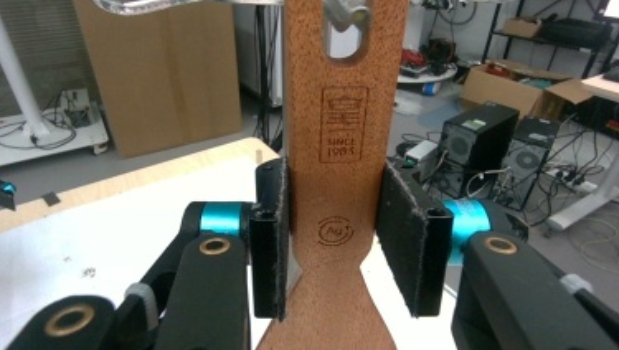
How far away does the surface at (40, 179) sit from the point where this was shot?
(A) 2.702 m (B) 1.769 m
B
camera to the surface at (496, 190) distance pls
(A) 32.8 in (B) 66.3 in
B
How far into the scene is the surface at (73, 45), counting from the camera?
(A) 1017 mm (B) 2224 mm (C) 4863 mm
B
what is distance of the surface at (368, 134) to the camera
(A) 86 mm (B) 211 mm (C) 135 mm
A
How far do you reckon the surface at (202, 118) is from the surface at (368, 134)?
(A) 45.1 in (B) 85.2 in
B
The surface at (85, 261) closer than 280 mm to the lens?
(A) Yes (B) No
B
